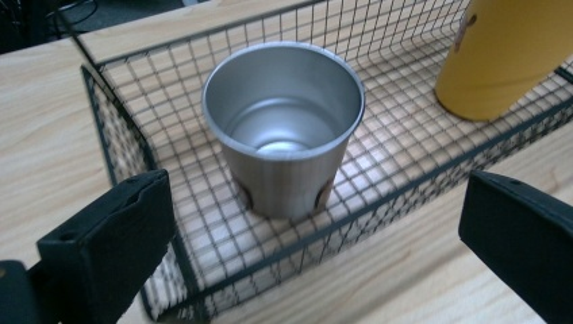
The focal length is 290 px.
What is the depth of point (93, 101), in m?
0.145
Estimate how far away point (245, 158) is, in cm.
13.0
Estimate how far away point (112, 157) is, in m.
0.130
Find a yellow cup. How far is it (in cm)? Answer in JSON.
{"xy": [507, 54], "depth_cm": 18.6}
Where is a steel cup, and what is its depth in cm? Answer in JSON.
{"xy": [283, 127], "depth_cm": 19.6}
